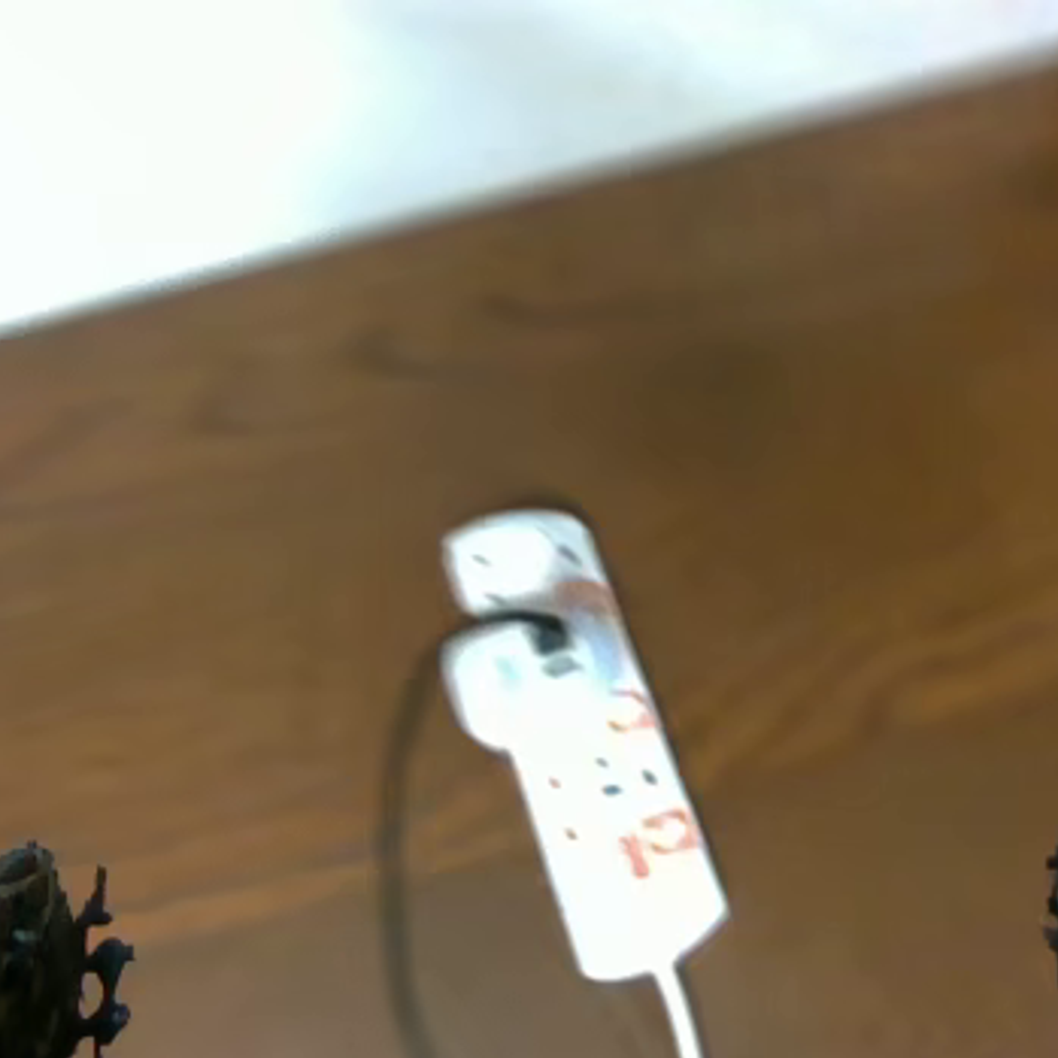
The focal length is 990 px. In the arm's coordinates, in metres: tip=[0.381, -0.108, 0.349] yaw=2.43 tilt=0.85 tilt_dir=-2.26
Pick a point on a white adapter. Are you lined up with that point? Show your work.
White adapter: at (550, 701)
Going straight down, the gripper lands at: (553, 966)
Error right in the image ≈ 0.000 m
Error up in the image ≈ 0.099 m
Image right, in the arm's axes = (cos(yaw), sin(yaw)) = (cos(2.43), sin(2.43)) = (-0.757, 0.653)
Image up, in the arm's axes = (-sin(yaw), cos(yaw)) = (-0.653, -0.757)
Move = error right × image right + error up × image up = 0.000 × (-0.757, 0.653) + 0.099 × (-0.653, -0.757) = (-0.065, -0.075) m
Target = tip + move = (0.381, -0.108) + (-0.065, -0.075) = (0.316, -0.183) m
Length of the move = √((-0.065)² + (-0.075)²) = 0.099 m
Lined up (within 0.02 m)? 0.099 ≥ 0.02, so no
